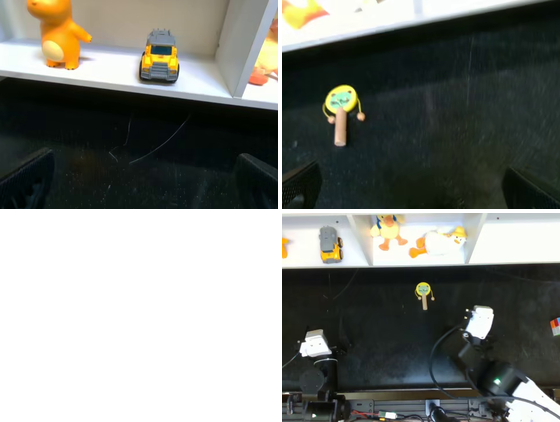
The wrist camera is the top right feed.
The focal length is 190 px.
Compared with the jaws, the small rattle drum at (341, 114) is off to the left.
